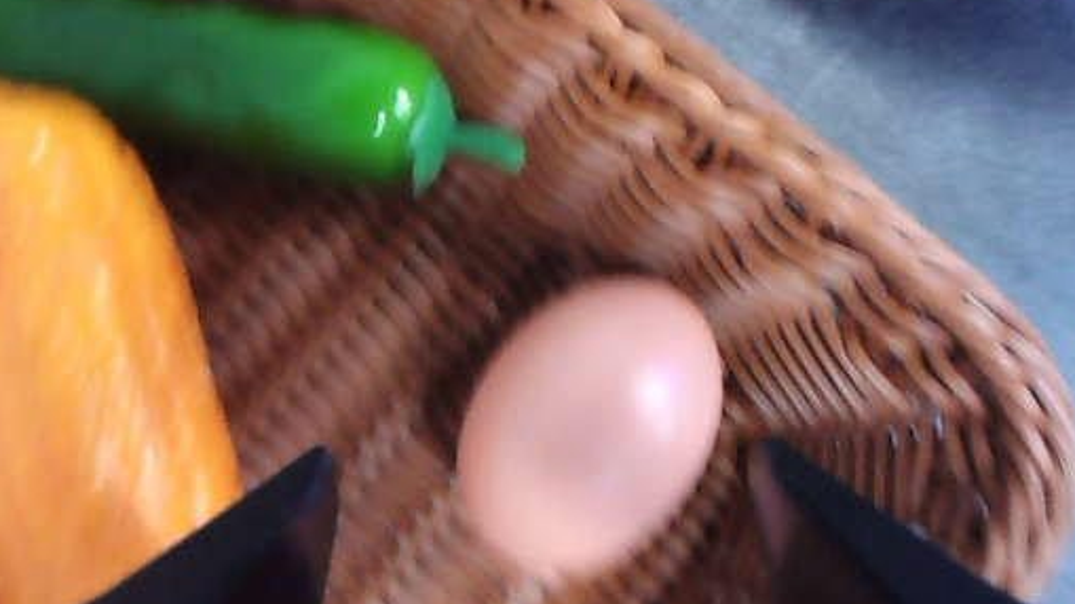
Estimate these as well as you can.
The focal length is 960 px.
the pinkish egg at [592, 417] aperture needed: 2.3 inches.
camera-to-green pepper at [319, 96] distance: 7.2 inches.
